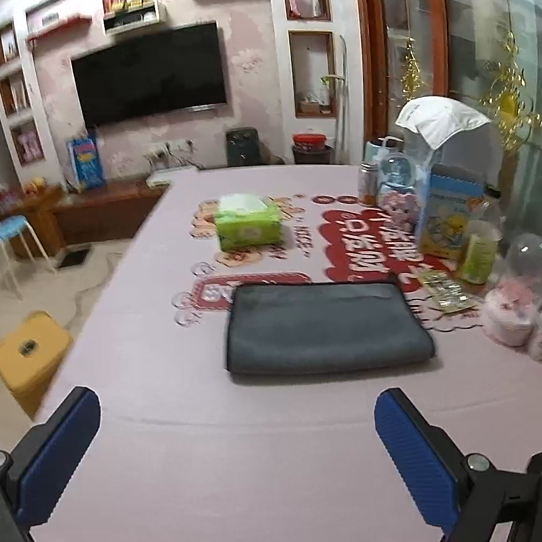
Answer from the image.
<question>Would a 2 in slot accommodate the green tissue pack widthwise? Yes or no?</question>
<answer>no</answer>
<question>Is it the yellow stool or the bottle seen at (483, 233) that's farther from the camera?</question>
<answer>yellow stool</answer>
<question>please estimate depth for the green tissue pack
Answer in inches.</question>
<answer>25.8</answer>
